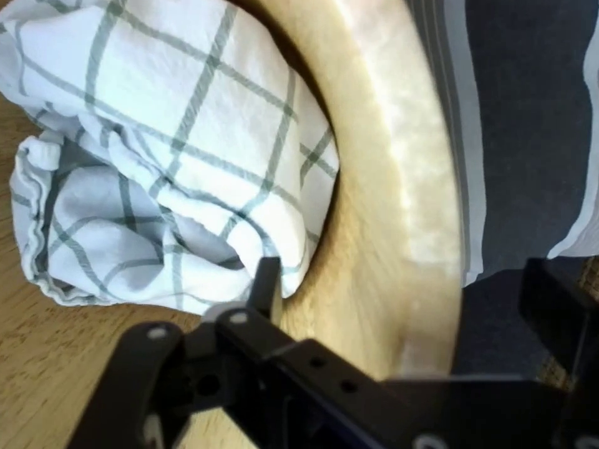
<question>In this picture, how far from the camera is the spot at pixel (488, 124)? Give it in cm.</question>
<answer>Roughly 26.0 cm from the viewpoint.</answer>
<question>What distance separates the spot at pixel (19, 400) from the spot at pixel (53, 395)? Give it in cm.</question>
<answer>About 1.6 cm apart.</answer>
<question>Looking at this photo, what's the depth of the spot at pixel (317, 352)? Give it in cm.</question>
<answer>Roughly 9.5 cm.</answer>
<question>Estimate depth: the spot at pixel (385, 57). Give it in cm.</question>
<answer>About 10.3 cm from the camera.</answer>
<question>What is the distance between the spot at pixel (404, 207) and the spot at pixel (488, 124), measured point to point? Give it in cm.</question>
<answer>Roughly 18.0 cm.</answer>
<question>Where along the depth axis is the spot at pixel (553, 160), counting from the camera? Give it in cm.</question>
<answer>It's about 27.7 cm away.</answer>
